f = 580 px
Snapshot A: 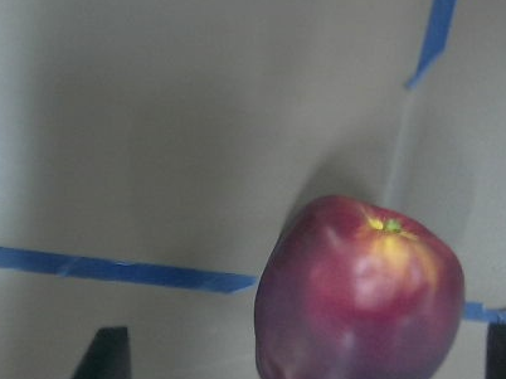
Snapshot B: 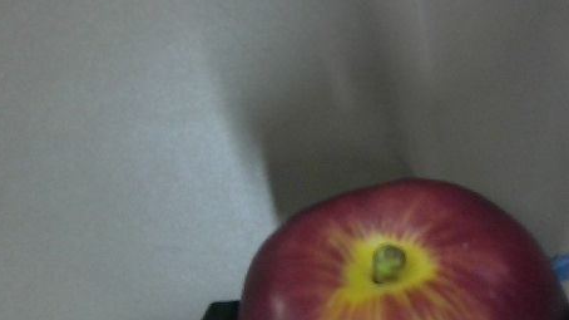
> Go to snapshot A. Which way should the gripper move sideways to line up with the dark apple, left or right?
right
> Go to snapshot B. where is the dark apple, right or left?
right
